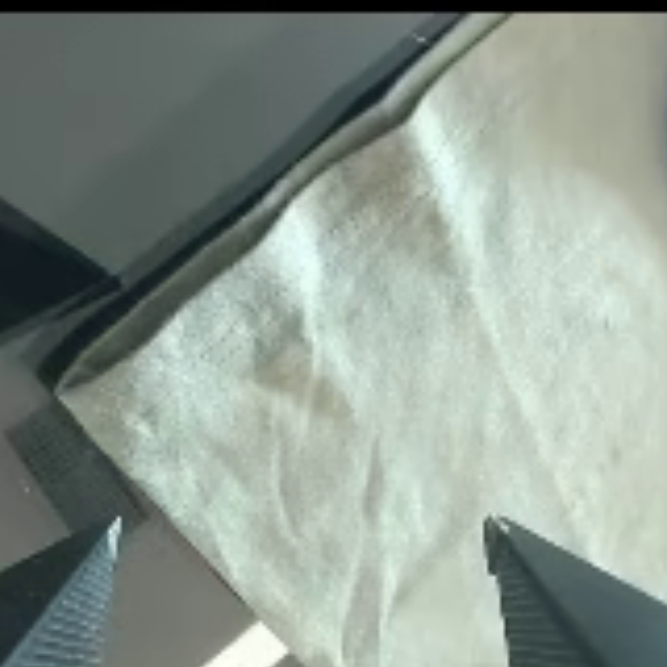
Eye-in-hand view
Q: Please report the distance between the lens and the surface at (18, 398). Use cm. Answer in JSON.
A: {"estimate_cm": 19.2}
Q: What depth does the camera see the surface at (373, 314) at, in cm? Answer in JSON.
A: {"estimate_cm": 23.2}
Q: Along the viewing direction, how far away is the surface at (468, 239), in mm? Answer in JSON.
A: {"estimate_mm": 244}
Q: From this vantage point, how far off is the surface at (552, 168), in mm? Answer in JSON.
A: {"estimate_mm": 254}
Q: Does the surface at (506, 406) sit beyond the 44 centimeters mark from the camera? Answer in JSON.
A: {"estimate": false}
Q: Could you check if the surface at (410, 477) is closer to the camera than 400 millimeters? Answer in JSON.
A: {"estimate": true}
